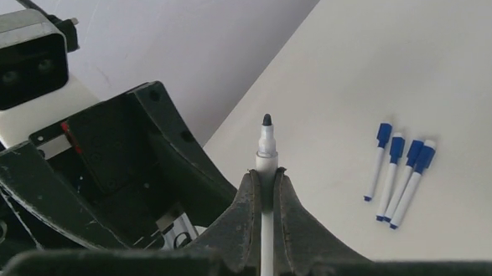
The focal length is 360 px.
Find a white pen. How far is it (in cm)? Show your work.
Pixel: (426, 154)
Endpoints: (392, 228), (432, 142)
Span in pixels = √((432 - 392)² + (228 - 142)²) = 95 px
Real span ≈ 11.2 cm
Depth = focal length × real span / span in pixels = 360 × 11.2 / 95 = 42.4 cm
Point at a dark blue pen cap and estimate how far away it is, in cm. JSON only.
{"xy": [384, 129], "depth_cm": 46.9}
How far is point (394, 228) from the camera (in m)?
0.414
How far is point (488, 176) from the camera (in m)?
0.378
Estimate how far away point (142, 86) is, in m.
0.226
